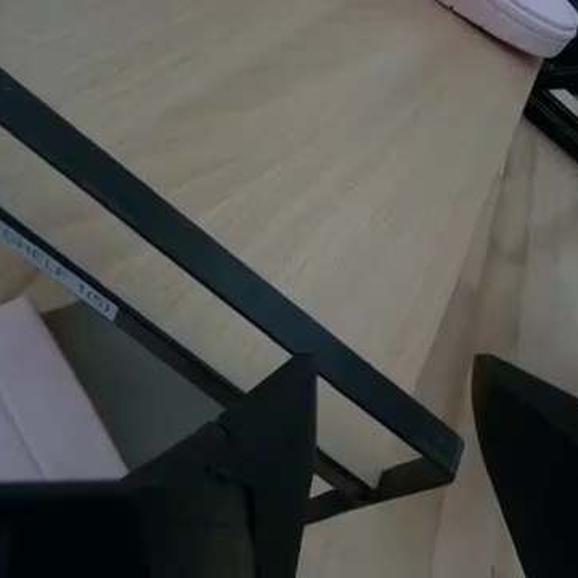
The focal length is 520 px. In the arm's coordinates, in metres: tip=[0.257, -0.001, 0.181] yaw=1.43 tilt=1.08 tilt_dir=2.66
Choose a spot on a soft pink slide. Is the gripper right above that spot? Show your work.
Soft pink slide: pixel (532, 24)
Spot straight below the gripper: (366, 405)
Offset right in the image ≈ 0.131 m
Offset up in the image ≈ 0.295 m
Image right, in the arm's axes = (cos(yaw), sin(yaw)) = (cos(1.43), sin(1.43)) = (0.140, 0.990)
Image up, in the arm's axes = (-sin(yaw), cos(yaw)) = (-0.990, 0.140)
Move = offset right * image right + offset up * image up = 0.131 * (0.140, 0.990) + 0.295 * (-0.990, 0.140) = (-0.274, 0.171) m
Target = tip + move = (0.257, -0.001) + (-0.274, 0.171) = (-0.017, 0.170) m
Distance to move = sqrt((-0.274)^2 + 0.171^2) = 0.323 m
Lined up (within 0.02 m)? 0.323 >= 0.02, so no
